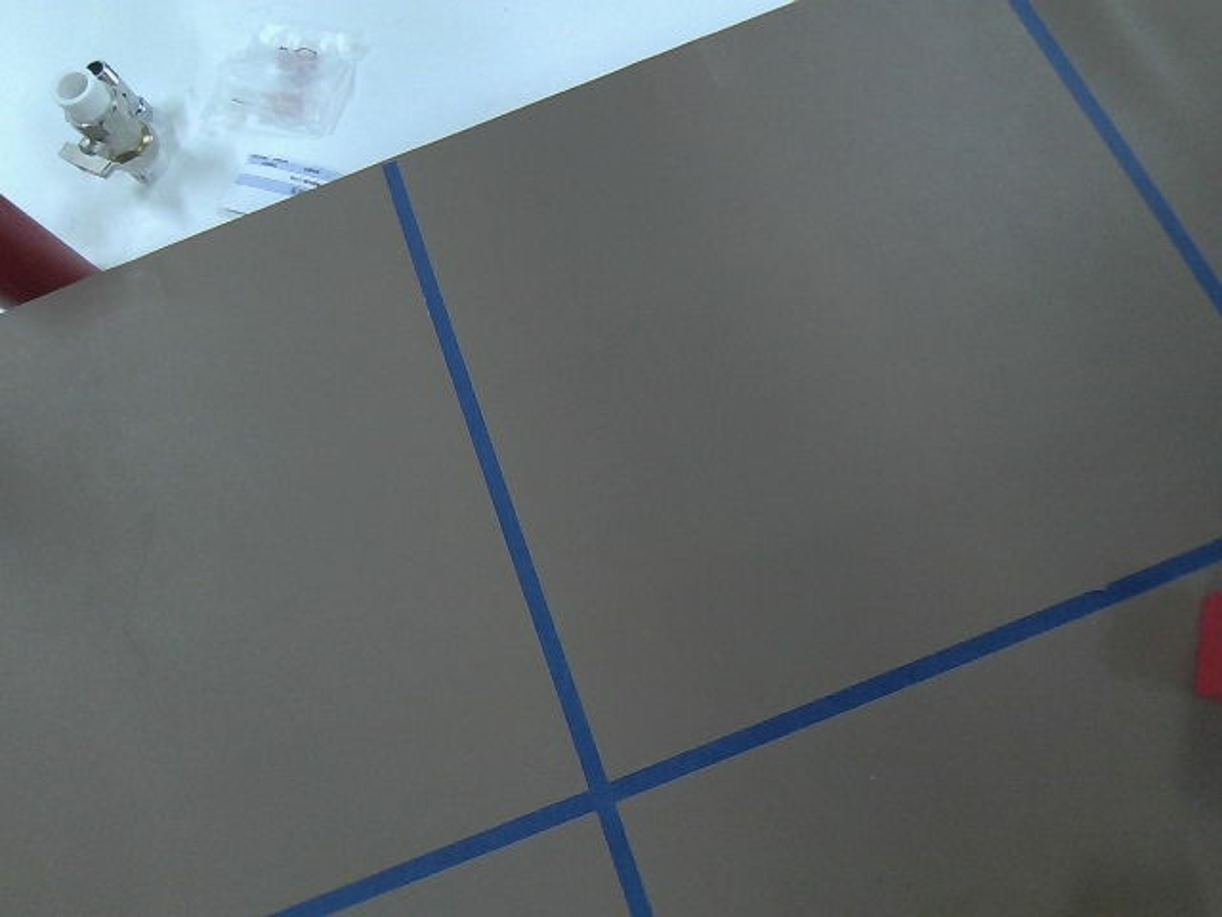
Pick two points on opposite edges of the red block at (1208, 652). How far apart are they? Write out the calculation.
True span: about 4.8 cm
Edge pixels: (1208, 597), (1208, 696)
Span in the image = 696 - 597 = 99 px
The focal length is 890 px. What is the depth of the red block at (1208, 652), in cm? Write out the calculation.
Distance from the camera = focal length * true span / span in the image = 890 * 4.8 / 99 = 43.2 cm
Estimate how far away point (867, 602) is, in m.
0.454
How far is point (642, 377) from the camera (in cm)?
50.2
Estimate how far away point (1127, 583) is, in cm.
44.2
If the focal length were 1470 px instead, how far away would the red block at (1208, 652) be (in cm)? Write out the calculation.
Distance from the camera = focal length * true span / span in the image = 1470 * 4.8 / 99 = 71.3 cm
